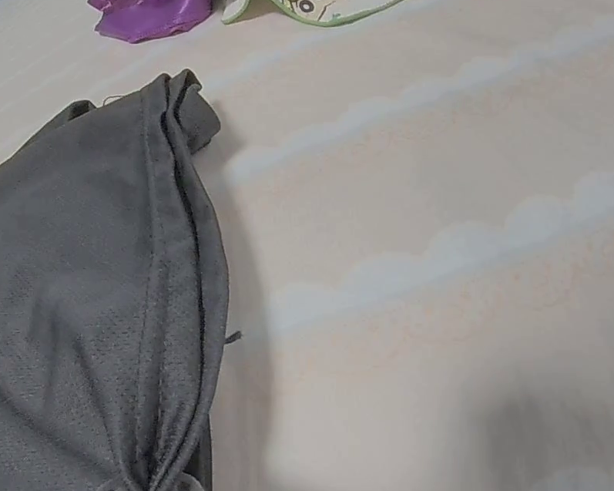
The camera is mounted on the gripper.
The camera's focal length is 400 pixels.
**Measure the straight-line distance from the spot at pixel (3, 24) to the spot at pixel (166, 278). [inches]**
33.9

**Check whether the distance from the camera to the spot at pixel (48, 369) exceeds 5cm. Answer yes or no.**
Yes.

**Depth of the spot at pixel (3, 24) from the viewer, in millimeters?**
595

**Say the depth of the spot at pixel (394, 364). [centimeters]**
11.7

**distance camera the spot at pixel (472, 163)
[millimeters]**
151

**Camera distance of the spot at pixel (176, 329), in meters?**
0.111

